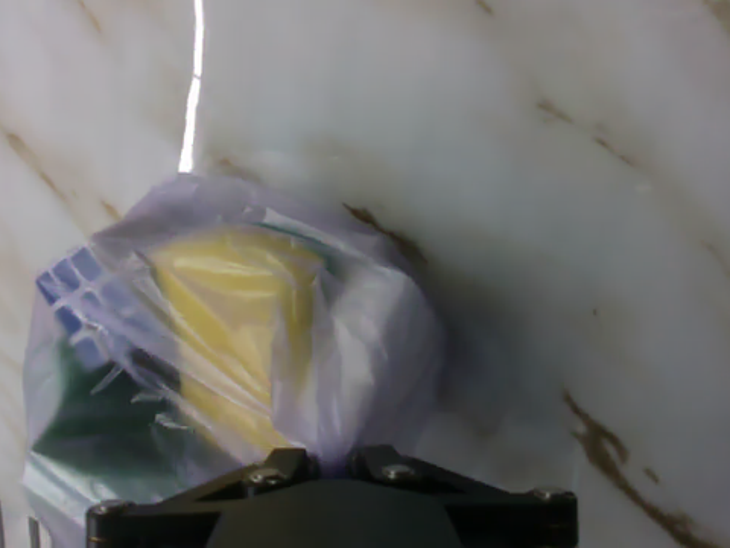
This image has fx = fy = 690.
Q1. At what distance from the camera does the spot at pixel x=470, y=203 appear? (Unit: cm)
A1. I'd estimate 28.7 centimetres.

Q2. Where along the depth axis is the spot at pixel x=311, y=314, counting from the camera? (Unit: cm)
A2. Depth: 21.8 centimetres.

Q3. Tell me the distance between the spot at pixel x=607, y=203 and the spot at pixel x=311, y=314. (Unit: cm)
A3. They're about 12.6 centimetres apart.

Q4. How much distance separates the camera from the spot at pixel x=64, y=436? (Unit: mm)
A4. Estimated at 267 millimetres.

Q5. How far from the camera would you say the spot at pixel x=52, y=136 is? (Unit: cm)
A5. 36.8 centimetres.

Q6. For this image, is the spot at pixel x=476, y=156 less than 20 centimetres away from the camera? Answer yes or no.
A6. no

